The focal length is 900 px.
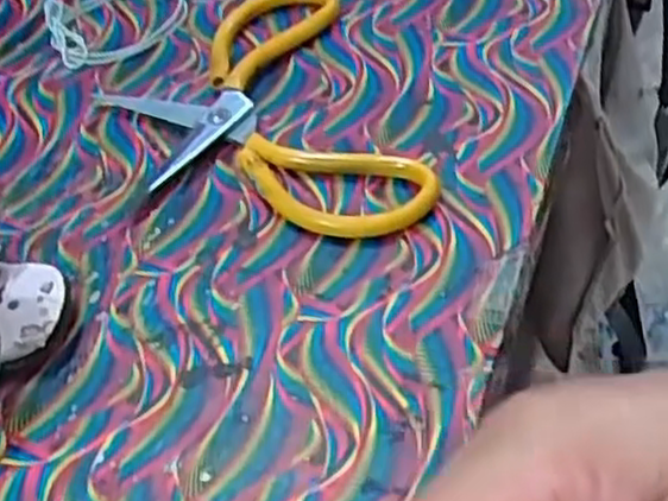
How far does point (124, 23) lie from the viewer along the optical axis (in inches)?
21.39

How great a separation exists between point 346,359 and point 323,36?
0.223 metres

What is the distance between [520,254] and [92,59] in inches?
10.86

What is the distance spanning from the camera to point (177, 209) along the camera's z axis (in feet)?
1.421

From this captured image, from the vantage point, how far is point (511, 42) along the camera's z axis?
50.3 centimetres

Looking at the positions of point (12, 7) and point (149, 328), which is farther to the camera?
point (12, 7)

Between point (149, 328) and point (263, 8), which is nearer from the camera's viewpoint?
point (149, 328)

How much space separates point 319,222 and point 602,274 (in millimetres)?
301

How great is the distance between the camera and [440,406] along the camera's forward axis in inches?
13.89

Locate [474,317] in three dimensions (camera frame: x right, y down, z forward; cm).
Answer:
(5.9, 2.8, 37.8)

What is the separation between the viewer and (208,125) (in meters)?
0.459

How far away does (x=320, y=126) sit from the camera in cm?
46.6

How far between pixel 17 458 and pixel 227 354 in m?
0.091

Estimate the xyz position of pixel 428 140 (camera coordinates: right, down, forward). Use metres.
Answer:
(0.048, -0.055, 0.454)

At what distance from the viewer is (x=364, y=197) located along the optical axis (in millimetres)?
425

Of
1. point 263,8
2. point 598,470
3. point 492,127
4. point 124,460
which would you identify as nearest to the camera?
point 598,470

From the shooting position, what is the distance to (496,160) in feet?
1.450

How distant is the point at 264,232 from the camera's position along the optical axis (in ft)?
1.378

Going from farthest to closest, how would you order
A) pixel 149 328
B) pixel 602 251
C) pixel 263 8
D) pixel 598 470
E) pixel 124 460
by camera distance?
pixel 602 251 > pixel 263 8 > pixel 149 328 > pixel 124 460 > pixel 598 470

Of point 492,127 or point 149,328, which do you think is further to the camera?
point 492,127

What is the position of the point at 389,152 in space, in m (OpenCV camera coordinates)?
(0.028, -0.049, 0.448)

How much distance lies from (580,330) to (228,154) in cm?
34.3

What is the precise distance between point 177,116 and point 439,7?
16.4 centimetres
